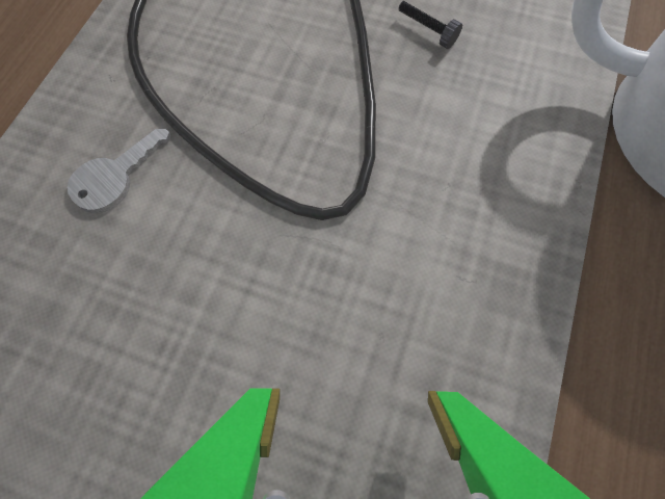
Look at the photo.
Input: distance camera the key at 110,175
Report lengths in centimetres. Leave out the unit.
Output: 19.0
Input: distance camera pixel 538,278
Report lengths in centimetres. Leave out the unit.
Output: 17.6
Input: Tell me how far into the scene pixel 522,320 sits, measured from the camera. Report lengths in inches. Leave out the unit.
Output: 6.7
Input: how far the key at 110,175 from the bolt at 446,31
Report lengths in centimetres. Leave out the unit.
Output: 15.8
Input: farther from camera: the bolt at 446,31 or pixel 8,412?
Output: bolt at 446,31
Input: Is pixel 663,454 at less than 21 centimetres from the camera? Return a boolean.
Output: true
